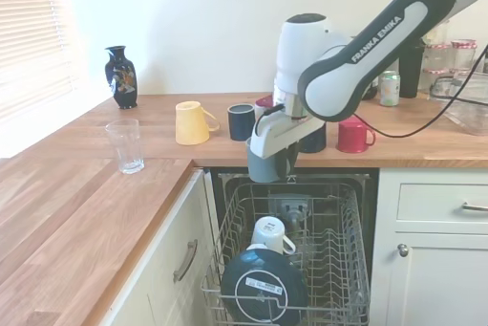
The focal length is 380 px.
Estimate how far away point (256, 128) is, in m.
0.703
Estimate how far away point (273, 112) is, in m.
0.707
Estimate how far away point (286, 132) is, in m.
0.745
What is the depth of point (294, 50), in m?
0.653
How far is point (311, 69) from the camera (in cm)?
56.9
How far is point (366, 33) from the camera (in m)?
0.513
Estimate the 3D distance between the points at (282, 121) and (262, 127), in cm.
4.2
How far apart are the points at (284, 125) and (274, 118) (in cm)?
3.2
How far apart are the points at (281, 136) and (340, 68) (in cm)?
22.8
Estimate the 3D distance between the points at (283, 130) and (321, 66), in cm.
20.7
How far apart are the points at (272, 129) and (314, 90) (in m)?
0.160
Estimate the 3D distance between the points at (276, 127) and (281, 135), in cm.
3.0
